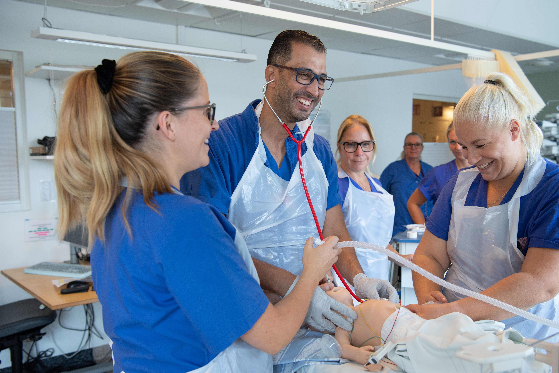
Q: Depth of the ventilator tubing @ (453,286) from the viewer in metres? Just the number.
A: 1.38
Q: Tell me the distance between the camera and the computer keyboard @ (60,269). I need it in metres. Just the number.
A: 2.92
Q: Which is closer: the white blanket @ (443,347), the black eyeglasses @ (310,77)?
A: white blanket
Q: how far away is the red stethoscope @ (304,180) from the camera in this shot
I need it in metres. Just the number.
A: 1.66
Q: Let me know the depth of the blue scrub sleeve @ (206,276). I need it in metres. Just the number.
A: 1.09
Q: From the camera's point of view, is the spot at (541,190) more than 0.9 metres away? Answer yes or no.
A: Yes.
